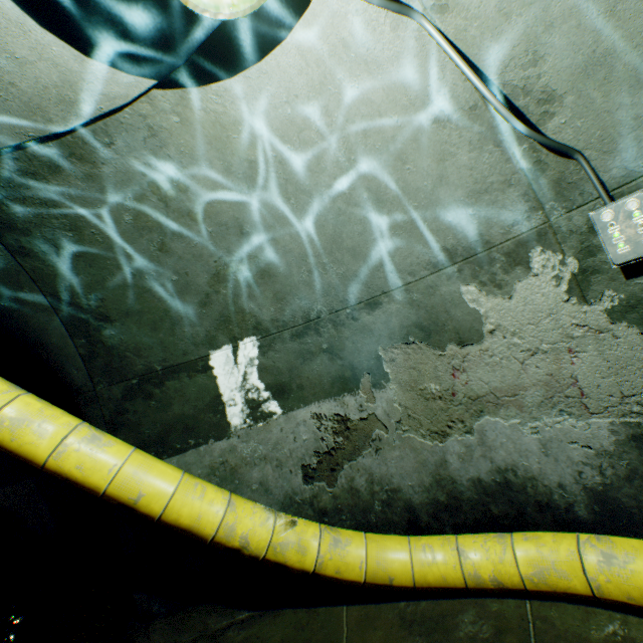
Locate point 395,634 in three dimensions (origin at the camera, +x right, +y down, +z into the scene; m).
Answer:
(0.65, 2.77, 2.84)

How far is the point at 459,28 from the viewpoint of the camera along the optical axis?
1.94 metres

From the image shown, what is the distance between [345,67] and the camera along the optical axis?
7.20 ft

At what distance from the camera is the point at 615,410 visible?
2.39 metres

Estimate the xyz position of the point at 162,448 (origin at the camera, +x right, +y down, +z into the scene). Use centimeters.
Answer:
(-181, 144, 365)

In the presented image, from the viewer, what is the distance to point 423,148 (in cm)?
254

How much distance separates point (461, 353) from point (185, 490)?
9.15 ft

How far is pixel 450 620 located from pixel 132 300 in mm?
4251

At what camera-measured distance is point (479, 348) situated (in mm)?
2971

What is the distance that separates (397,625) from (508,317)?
9.60 ft

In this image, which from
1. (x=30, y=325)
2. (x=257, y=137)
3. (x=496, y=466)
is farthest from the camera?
(x=30, y=325)

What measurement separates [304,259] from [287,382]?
1410mm

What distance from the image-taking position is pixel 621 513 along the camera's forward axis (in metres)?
2.46

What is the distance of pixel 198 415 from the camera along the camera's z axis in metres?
3.73

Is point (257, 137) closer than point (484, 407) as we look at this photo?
Yes

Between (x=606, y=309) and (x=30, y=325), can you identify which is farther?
(x=30, y=325)

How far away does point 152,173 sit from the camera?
8.82 ft

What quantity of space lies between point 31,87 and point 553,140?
313cm

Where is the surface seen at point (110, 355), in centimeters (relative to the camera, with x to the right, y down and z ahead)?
(-234, 37, 356)

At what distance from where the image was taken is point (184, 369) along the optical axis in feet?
12.2

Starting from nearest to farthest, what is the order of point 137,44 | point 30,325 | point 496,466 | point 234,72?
point 137,44, point 234,72, point 496,466, point 30,325

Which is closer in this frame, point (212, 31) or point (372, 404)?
point (212, 31)

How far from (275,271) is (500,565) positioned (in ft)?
10.9
